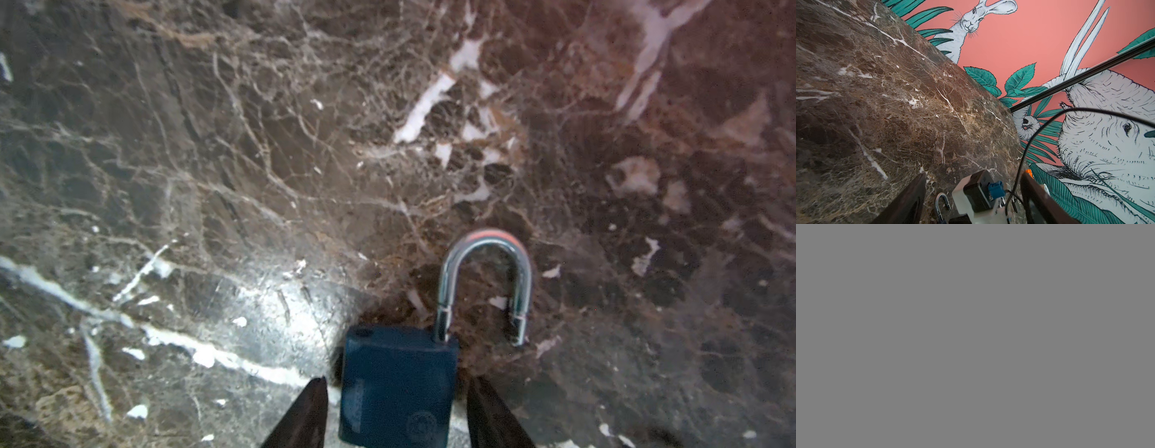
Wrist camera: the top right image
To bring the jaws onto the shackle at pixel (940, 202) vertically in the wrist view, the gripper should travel 167 millimetres down.
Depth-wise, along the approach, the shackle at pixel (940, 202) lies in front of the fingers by 78 millimetres.
